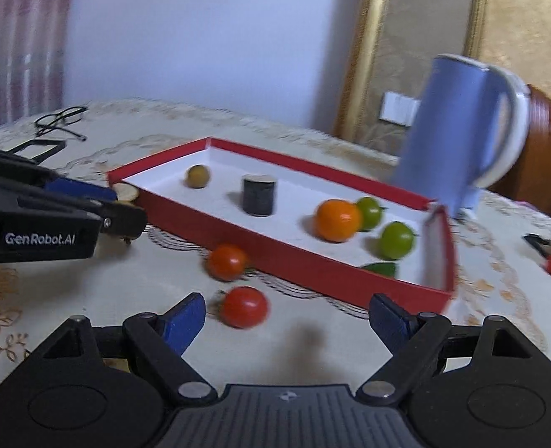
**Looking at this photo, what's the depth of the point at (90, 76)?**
Looking through the camera, the point at (90, 76) is about 41.5 inches away.

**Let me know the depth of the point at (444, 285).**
From the look of it, the point at (444, 285) is 8.4 inches from the camera.

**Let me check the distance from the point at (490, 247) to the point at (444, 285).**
The point at (444, 285) lies at a distance from the point at (490, 247) of about 7.5 inches.

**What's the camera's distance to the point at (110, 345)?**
From the lens, the point at (110, 345) is about 3.1 inches away.

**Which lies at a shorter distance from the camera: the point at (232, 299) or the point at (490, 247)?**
Comparing how far the point at (232, 299) and the point at (490, 247) are from the camera, the nearer is the point at (232, 299).

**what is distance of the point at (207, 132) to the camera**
The photo places the point at (207, 132) at a depth of 22.1 inches.

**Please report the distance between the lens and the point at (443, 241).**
Looking through the camera, the point at (443, 241) is about 10.9 inches away.

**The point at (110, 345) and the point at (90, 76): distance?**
The real-world distance between the point at (110, 345) and the point at (90, 76) is approximately 54.6 inches.

